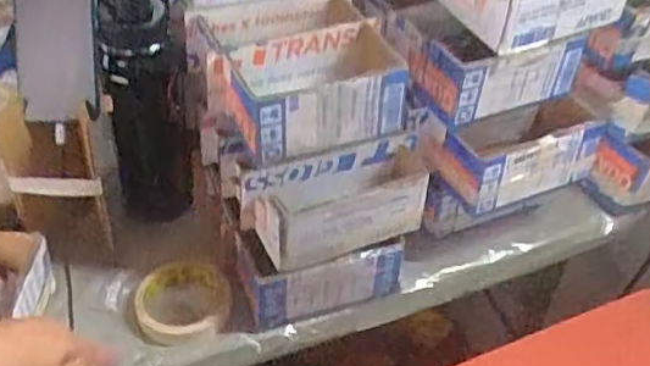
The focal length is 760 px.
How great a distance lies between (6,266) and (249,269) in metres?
0.25

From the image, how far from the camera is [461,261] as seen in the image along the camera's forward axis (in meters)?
0.85

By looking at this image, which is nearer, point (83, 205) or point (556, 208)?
point (83, 205)

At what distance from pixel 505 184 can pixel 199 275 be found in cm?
33.8

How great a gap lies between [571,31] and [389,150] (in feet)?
0.68

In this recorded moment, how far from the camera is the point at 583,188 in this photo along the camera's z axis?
87.9cm

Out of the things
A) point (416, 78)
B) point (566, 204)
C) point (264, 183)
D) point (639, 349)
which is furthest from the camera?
point (566, 204)

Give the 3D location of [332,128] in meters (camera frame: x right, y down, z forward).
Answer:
(0.007, -0.051, 0.711)

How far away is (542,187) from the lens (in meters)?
0.81

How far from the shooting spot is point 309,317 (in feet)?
2.52

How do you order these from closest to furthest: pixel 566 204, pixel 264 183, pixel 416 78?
pixel 264 183, pixel 416 78, pixel 566 204

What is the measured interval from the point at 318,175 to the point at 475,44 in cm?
22.1

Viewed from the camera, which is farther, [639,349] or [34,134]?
[34,134]

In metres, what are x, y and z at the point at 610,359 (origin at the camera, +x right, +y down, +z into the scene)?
(0.214, 0.132, 0.570)

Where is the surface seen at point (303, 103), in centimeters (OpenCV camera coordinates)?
(-2.0, -7.2, 68.6)

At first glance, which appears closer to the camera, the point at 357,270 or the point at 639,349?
the point at 639,349

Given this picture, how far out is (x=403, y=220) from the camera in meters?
0.74

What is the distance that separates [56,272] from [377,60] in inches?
15.50

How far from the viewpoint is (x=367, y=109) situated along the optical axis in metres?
0.71

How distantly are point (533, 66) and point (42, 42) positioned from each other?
0.48 m

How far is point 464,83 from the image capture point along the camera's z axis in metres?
0.72

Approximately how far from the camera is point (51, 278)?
76.3cm

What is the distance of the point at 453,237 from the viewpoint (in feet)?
2.91
